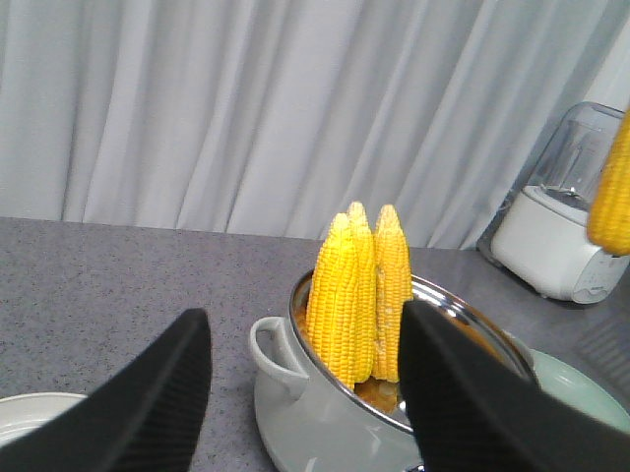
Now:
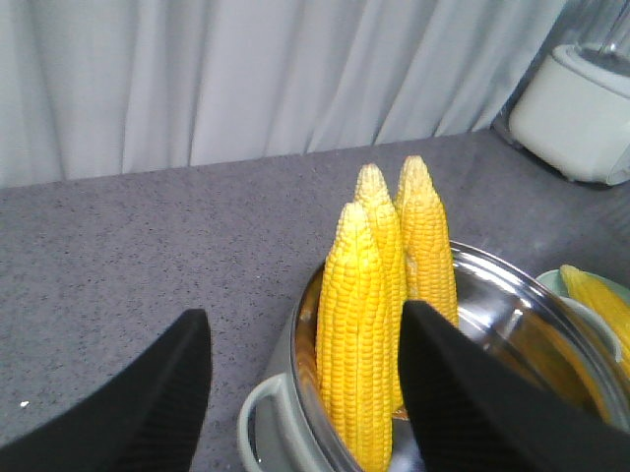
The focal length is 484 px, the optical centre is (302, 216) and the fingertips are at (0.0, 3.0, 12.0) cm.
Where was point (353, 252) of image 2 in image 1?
[338, 240]
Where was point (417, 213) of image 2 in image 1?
[387, 239]
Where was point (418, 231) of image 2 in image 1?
[387, 251]
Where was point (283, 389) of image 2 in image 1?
[281, 325]
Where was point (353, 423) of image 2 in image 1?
[327, 355]
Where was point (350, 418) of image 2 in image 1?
[325, 351]
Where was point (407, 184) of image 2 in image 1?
[381, 221]
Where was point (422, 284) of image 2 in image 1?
[388, 290]
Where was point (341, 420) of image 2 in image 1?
[318, 352]
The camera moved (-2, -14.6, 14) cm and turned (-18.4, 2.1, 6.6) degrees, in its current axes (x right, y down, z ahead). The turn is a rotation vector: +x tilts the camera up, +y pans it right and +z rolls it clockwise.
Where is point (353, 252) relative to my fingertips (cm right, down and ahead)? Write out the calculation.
Same point in image 1: (338, 240)
Lens distortion: small
With the camera's turn undone = (338, 240) rotated by (18.4, -2.1, -6.6) degrees = (314, 78)
Parallax in y = 78 - 252 = -174 px
Pixels from centre = 78 - 216 = -138 px
Depth = (focal length * move down - pixels from centre * move ahead) / parallax = (484 * (-14.6) - (-138) * 14) / (-174) = (-7066.4 - (-1932)) / (-174) = -5134.4 / (-174) = 29.5 cm
Right of the camera = (x - centre x) * depth / focal length = (353 - 302) * 29.5 / 484 = 3.1 cm
Down from the camera = (y - centre y) * depth / focal length = (252 - 216) * 29.5 / 484 = 2.2 cm
Offset = (right, down, depth) - fingertips = (3.1, 2.2, 29.5) - (0.0, 3.0, 12.0) = (3.1, -0.8, 17.5) cm
Is that point where the fingertips would close? no
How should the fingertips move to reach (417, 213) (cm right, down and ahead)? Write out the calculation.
Same point in image 1: (387, 239)
Lens distortion: small
With the camera's turn undone = (387, 239) rotated by (18.4, -2.1, -6.6) degrees = (365, 71)
Parallax in y = 71 - 213 = -142 px
Pixels from centre = 71 - 216 = -145 px
Depth = (focal length * move down - pixels from centre * move ahead) / parallax = (484 * (-14.6) - (-145) * 14) / (-142) = (-7066.4 - (-2030)) / (-142) = -5036.4 / (-142) = 35.5 cm
Right of the camera = (x - centre x) * depth / focal length = (417 - 302) * 35.5 / 484 = 8.4 cm
Down from the camera = (y - centre y) * depth / focal length = (213 - 216) * 35.5 / 484 = -0.2 cm
Offset = (right, down, depth) - fingertips = (8.4, -0.2, 35.5) - (0.0, 3.0, 12.0) = (8.4, -3.2, 23.5) cm
Is that point where the fingertips would close? no
